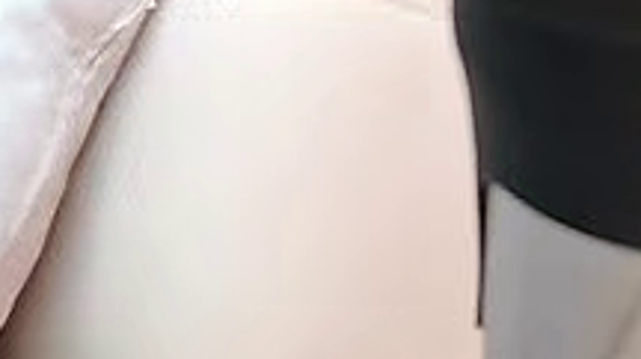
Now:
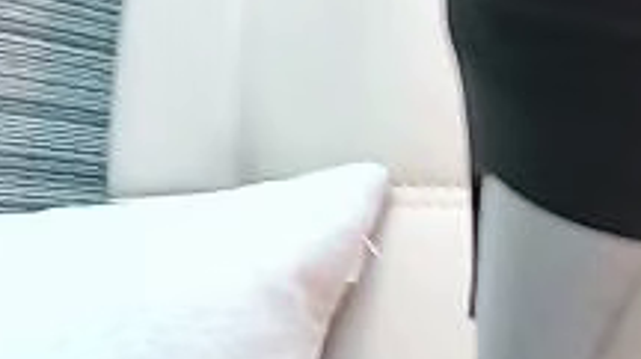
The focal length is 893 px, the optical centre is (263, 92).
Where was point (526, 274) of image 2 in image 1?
on the gripper
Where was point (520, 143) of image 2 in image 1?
on the gripper
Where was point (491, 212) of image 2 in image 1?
on the gripper
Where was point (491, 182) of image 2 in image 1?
on the gripper
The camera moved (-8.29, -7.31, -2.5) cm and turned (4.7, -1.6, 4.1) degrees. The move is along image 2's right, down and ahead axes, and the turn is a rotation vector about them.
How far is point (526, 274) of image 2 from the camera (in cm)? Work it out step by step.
In image 1: it moves with the camera, so can't triangulate
Depth ≈ 7.5 cm
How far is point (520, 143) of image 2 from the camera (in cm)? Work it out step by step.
In image 1: it moves with the camera, so can't triangulate
Depth ≈ 6.8 cm
